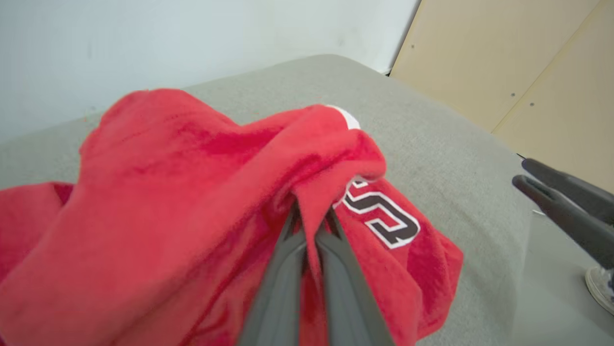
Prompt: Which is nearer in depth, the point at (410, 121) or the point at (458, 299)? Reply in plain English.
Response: The point at (458, 299) is in front.

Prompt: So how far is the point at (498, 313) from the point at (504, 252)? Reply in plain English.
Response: The distance is about 2.6 inches.

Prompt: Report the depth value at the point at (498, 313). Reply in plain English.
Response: Estimated at 7.6 inches.

